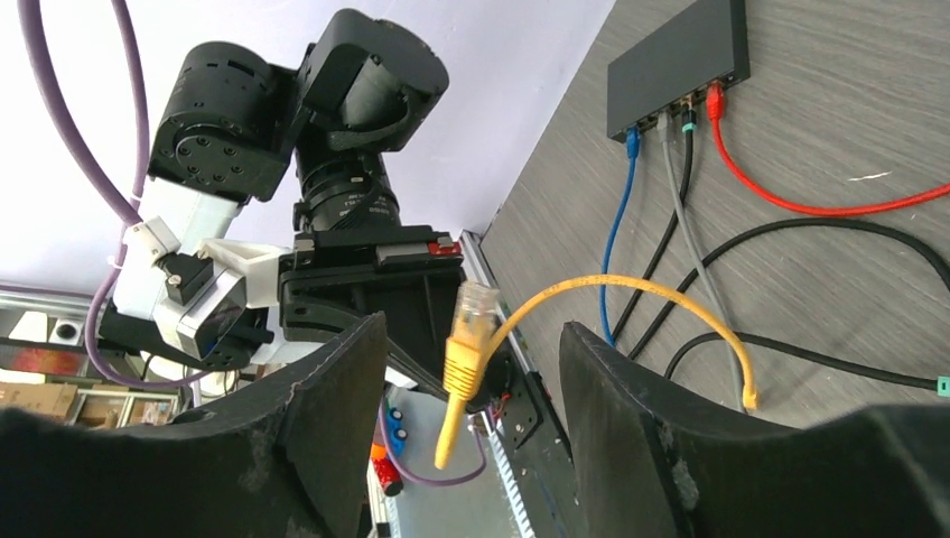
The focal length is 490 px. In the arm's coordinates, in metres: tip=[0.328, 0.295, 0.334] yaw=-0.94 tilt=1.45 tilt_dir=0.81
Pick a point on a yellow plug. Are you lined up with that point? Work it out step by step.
Yellow plug: pixel (473, 325)
Going straight down, the gripper lands at: (904, 421)
Offset right in the image ≈ -0.008 m
Offset up in the image ≈ 0.004 m
Image right, in the arm's axes = (cos(yaw), sin(yaw)) = (cos(-0.94), sin(-0.94)) = (0.590, -0.808)
Image up, in the arm's axes = (-sin(yaw), cos(yaw)) = (0.808, 0.590)
Move = offset right × image right + offset up × image up = -0.008 × (0.590, -0.808) + 0.004 × (0.808, 0.590) = (-0.001, 0.009) m
Goal = tip + move = (0.328, 0.295) + (-0.001, 0.009) = (0.327, 0.304) m
Length of the move = √((-0.001)² + 0.009²) = 0.009 m
Lined up (within 0.02 m)? 0.009 < 0.02, so yes
